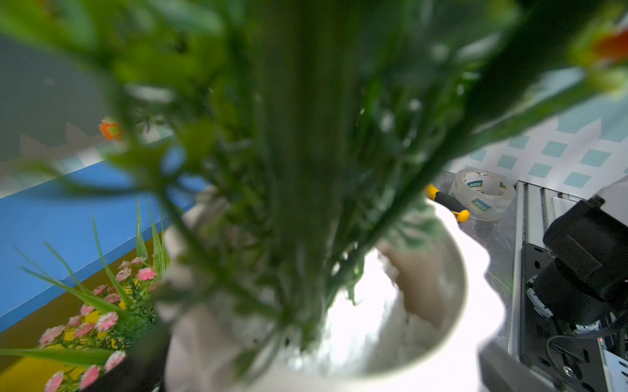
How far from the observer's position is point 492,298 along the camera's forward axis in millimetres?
58

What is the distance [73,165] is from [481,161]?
912 millimetres

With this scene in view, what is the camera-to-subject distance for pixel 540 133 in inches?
18.18

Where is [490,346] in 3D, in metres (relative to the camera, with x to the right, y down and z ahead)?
(0.054, 0.046, 0.068)

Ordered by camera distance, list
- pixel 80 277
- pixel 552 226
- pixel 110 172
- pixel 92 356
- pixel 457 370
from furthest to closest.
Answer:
pixel 110 172 → pixel 552 226 → pixel 80 277 → pixel 92 356 → pixel 457 370

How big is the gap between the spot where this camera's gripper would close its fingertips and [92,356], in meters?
0.145

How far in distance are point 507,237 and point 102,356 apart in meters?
0.537

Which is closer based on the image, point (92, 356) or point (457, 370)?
point (457, 370)

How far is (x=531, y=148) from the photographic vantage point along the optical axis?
0.482 m

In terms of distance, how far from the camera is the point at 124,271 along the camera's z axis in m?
0.173

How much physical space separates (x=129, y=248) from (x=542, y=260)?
1.803 feet

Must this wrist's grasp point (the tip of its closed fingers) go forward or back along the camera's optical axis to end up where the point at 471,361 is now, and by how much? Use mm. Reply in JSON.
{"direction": "back", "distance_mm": 41}

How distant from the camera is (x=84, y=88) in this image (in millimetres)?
424

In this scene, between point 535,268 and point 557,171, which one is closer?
point 535,268

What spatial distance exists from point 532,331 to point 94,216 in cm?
53.2

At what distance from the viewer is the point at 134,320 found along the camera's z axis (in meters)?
0.146

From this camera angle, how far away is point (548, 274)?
11.23 inches

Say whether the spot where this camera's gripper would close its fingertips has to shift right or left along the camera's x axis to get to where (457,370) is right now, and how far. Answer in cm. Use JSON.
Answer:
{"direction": "right", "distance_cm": 3.3}

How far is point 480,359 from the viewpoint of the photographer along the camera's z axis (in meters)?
0.065

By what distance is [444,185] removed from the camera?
0.510 m

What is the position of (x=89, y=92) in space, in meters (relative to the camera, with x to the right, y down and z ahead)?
(-0.448, -0.180, 0.430)

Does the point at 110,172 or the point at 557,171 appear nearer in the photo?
the point at 110,172

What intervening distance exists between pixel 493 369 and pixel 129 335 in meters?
0.192

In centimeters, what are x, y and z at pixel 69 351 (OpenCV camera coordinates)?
(-14.6, 8.9, 12.9)

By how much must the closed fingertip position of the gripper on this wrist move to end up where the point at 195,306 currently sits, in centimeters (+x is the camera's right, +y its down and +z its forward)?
(-3.2, -2.2, -3.8)

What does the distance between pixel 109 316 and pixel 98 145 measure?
0.493 meters

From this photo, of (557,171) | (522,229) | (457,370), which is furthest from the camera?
(557,171)
